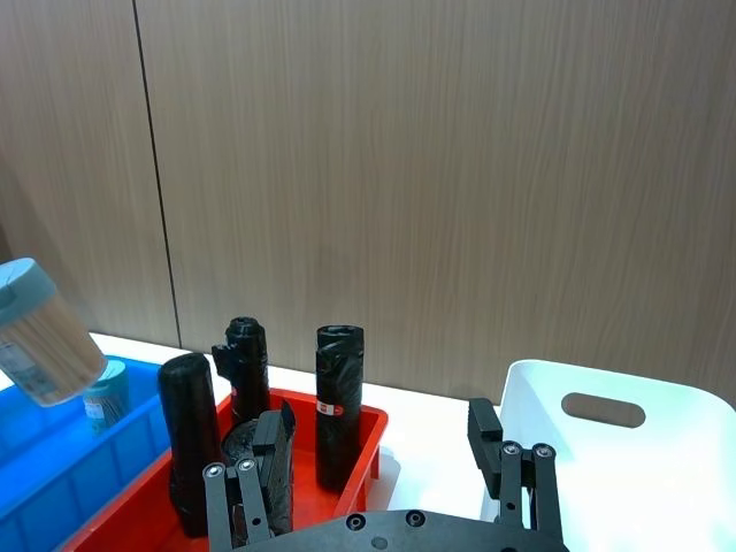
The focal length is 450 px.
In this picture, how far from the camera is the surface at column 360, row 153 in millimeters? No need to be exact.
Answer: Depth: 564 millimeters.
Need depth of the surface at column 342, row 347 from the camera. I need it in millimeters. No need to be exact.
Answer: Approximately 421 millimeters.
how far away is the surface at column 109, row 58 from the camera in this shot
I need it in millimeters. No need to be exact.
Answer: Depth: 622 millimeters.
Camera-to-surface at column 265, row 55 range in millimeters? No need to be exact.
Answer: 563 millimeters from the camera.
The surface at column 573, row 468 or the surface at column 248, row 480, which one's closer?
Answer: It looks like the surface at column 248, row 480 is nearer.
